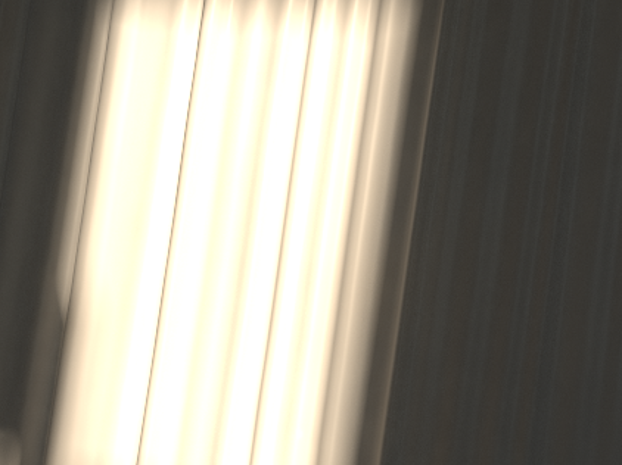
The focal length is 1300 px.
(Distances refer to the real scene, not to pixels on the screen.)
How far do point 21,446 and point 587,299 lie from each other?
10.8 feet

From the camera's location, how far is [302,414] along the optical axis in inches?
274

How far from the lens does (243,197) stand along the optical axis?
24.2 feet

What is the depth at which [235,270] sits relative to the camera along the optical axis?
730cm

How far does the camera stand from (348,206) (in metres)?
7.19

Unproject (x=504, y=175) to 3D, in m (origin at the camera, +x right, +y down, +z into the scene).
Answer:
(1.02, -0.29, 6.95)

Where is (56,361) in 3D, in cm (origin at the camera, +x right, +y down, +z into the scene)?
(-148, 75, 756)

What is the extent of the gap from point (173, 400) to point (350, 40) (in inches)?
87.3

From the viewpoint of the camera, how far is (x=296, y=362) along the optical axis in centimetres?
705

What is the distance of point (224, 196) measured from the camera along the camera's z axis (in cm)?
740

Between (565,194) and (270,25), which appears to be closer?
(565,194)

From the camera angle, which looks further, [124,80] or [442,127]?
[124,80]

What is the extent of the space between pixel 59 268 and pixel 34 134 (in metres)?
0.82

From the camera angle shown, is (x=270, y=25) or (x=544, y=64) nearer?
(x=544, y=64)

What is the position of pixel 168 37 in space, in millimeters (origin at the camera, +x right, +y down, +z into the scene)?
(-814, -1098, 7720)

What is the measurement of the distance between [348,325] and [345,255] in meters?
0.40

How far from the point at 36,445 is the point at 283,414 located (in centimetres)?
154

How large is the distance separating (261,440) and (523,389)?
1.45m

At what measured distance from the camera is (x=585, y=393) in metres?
6.54

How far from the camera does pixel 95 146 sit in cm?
765

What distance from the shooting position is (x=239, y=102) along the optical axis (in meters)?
7.49
